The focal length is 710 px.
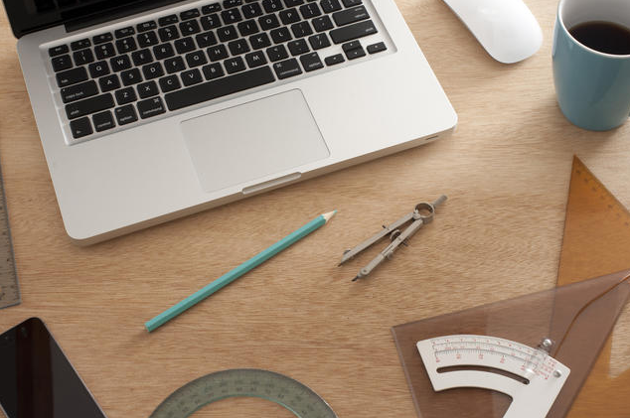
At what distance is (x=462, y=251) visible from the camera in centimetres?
82

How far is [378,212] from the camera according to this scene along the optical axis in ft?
2.76

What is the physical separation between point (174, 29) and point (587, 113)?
54 centimetres

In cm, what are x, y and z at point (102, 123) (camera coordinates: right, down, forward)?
(-26, -10, 86)

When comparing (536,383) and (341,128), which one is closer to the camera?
(536,383)

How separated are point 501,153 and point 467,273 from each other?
17 cm

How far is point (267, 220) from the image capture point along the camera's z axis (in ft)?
2.76

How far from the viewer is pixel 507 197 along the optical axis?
0.85 meters

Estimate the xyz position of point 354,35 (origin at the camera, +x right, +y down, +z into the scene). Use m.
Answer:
(0.05, -0.23, 0.92)

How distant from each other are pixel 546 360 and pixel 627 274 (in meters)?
0.15

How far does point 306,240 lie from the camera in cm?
83

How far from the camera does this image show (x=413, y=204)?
0.84 m

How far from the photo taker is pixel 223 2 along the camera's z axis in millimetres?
948

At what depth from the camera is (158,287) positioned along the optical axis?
804mm

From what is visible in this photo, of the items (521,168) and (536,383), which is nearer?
(536,383)

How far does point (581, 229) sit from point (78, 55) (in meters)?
0.66

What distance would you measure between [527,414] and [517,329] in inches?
3.6

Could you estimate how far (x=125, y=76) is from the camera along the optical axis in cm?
89

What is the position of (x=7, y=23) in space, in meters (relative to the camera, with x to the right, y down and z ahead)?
(-0.44, -0.26, 1.00)

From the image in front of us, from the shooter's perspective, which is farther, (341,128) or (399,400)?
(341,128)

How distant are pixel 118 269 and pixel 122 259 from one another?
1 cm
